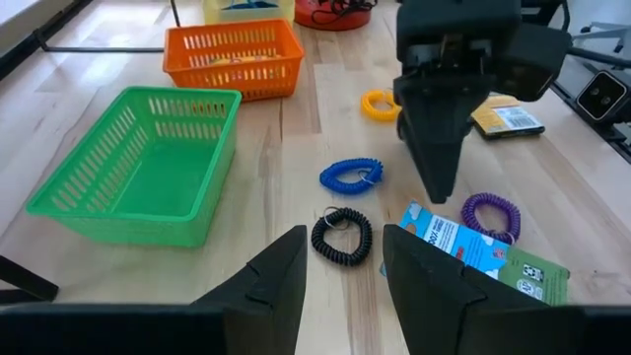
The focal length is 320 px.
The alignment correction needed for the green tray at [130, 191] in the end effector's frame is 17.9cm to the left and 5.2cm down.
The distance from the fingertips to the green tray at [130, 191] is 25.1cm.
